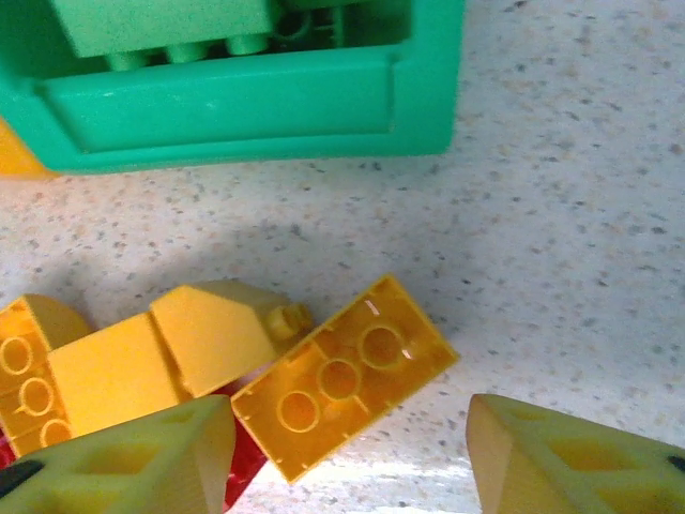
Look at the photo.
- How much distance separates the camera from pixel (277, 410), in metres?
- I'd say 0.127m.
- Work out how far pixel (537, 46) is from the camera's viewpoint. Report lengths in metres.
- The camera is 0.131m from pixel (537, 46).
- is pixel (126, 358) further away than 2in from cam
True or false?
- True.
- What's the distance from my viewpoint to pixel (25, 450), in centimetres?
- Somewhere near 14.3cm.
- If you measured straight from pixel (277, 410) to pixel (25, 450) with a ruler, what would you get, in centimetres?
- It comes to 9.3cm.
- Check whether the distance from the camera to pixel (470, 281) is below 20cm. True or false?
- True.
